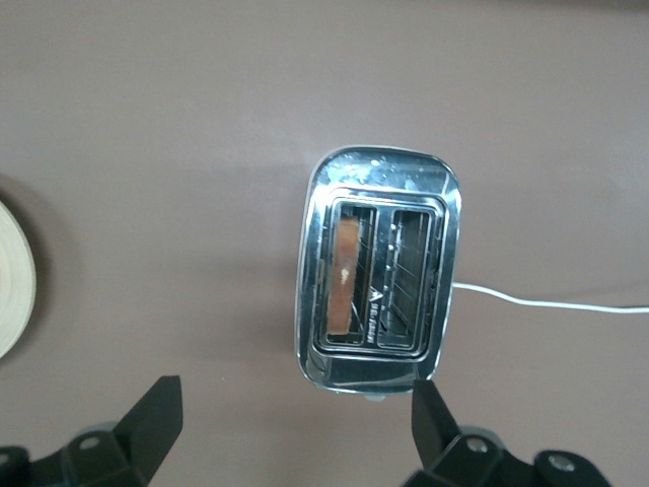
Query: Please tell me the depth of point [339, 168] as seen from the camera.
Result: It's roughly 375 millimeters from the lens.
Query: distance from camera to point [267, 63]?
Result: Estimated at 533 millimeters.
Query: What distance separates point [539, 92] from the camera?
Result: Maybe 554 millimeters.
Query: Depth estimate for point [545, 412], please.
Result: Maybe 608 millimeters.
